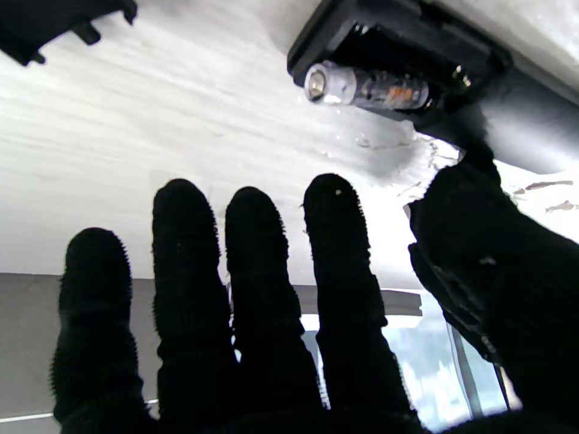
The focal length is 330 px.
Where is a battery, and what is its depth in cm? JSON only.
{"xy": [339, 85], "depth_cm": 9.2}
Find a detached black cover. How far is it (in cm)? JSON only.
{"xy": [17, 23], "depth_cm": 7.9}
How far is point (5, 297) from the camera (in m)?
0.35
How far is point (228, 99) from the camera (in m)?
0.12
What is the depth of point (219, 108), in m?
0.12
